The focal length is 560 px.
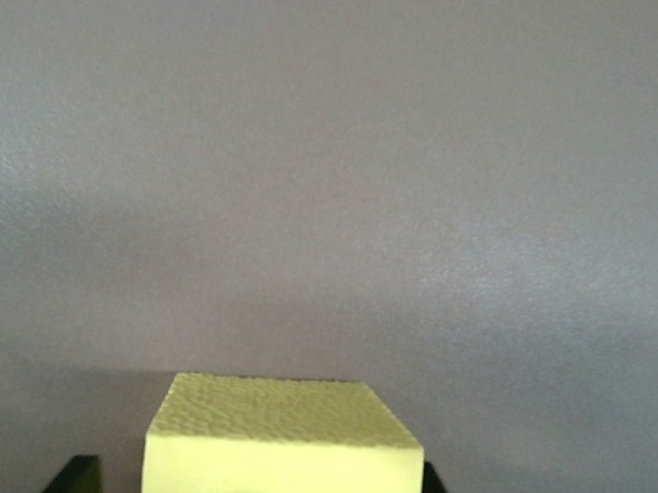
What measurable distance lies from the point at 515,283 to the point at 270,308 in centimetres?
8.0

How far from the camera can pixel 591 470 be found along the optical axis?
18.9 cm

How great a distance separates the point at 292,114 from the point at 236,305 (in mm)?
62

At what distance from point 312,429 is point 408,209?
0.08m

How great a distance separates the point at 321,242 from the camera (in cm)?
17.6

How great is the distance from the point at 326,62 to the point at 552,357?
12.0cm

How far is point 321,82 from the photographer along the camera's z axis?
17.7cm

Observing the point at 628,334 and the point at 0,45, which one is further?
the point at 628,334

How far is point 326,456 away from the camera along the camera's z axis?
115mm

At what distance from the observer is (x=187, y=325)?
169 mm

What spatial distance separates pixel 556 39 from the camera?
18.9 centimetres

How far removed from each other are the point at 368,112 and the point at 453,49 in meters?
0.03

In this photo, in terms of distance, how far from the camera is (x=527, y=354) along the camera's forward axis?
18.6cm

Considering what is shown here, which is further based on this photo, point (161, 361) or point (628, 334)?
point (628, 334)

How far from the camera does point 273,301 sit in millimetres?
173

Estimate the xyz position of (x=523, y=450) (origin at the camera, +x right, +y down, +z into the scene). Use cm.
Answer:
(6.5, 6.8, 18.5)

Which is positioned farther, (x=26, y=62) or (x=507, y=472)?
(x=507, y=472)

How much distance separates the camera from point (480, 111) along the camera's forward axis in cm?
18.5

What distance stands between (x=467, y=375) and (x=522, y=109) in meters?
0.09

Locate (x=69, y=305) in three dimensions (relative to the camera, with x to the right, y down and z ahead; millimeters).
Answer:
(-79, 18, 164)

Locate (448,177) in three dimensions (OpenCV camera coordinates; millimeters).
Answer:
(38, -22, 183)
